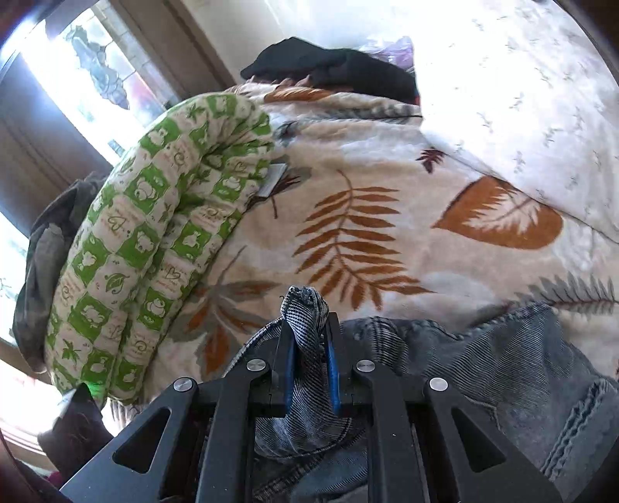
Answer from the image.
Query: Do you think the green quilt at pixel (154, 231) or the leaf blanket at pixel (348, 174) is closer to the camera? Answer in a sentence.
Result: Looking at the green quilt at pixel (154, 231) and the leaf blanket at pixel (348, 174), the camera sits closer to the green quilt.
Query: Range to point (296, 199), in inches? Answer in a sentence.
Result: The range from the camera to point (296, 199) is 11.4 in.
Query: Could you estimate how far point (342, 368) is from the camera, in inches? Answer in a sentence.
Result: From where the picture was taken, point (342, 368) is about 2.9 in away.
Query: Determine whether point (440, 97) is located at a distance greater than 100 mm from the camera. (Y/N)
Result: Y
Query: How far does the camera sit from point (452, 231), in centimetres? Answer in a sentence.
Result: The range from the camera to point (452, 231) is 20.0 cm.
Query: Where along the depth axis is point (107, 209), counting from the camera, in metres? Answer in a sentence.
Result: The camera sees point (107, 209) at a depth of 0.164 m.
